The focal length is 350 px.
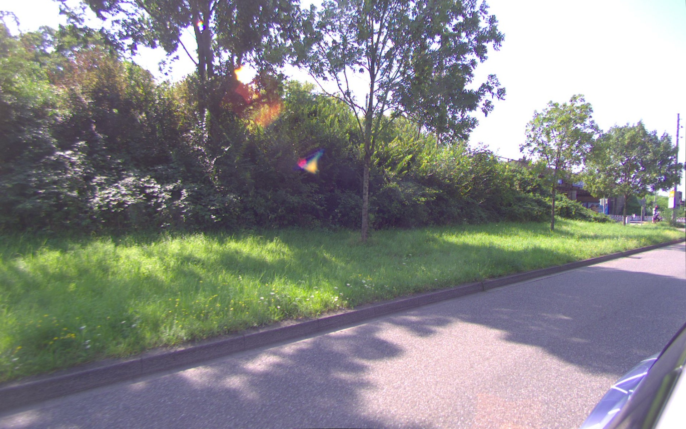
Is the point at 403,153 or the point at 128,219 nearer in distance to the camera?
the point at 128,219

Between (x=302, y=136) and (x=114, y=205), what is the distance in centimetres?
784

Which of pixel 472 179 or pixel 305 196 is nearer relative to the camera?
pixel 305 196

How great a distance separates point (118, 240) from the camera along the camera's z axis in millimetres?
8361

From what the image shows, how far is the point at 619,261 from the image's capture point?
11.1 metres

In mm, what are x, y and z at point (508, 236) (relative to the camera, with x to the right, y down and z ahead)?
(6759, 982, 14078)

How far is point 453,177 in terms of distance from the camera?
1746 cm

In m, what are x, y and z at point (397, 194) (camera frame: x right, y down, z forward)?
(2.39, -0.63, 14.24)

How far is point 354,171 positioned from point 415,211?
10.2 feet

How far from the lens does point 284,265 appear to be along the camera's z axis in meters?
7.10

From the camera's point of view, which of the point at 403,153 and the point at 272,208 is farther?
the point at 403,153

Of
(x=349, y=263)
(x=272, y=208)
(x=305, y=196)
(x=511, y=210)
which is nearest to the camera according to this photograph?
(x=349, y=263)

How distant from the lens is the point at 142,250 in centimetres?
764

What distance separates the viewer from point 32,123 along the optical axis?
11.1 metres

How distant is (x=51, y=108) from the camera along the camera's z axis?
11369 mm

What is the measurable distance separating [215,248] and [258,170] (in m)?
4.92

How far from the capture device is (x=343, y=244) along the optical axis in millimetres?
10272

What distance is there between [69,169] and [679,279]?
49.6 feet

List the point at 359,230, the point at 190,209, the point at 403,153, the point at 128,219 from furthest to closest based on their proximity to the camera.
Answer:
the point at 403,153 → the point at 359,230 → the point at 190,209 → the point at 128,219

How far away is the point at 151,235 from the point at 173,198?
5.40 ft

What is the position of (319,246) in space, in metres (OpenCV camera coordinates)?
(-0.52, 0.93, 9.47)

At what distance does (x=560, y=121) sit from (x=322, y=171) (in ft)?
44.0

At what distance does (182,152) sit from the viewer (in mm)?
13992
